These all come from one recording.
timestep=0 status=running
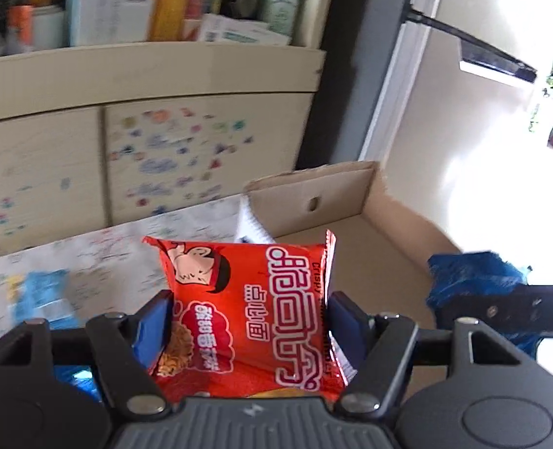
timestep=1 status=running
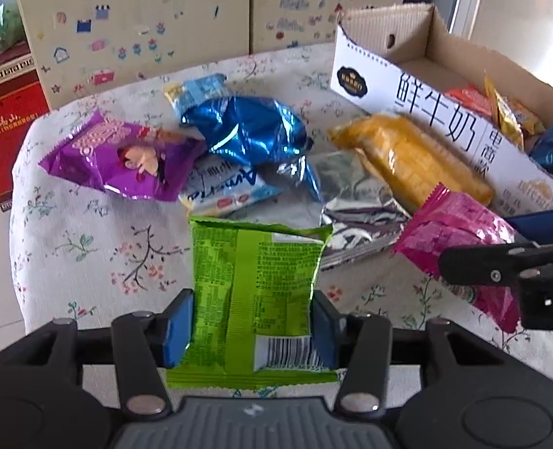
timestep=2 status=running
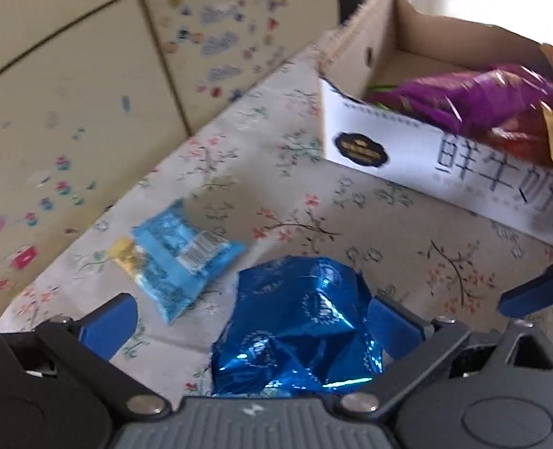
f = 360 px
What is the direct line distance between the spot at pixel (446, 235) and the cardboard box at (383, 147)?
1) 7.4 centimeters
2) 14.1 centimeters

1)

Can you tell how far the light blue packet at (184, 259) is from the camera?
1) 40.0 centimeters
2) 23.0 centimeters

2)

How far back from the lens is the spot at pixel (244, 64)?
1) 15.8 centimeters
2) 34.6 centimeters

2)

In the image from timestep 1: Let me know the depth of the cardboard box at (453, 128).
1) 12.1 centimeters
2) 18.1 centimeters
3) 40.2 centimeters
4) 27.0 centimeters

4)

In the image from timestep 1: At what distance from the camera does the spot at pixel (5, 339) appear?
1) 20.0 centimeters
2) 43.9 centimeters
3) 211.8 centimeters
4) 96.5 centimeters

2)

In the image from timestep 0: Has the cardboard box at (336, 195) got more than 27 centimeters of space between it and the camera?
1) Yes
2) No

1)

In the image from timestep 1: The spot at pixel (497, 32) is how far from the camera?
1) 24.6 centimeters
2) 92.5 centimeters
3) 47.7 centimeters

3)

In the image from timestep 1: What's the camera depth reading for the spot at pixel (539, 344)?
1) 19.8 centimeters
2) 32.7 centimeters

1)

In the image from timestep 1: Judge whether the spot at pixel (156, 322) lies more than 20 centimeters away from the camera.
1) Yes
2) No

2)

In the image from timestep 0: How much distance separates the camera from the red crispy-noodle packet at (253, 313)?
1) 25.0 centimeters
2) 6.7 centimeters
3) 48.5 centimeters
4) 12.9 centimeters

4)

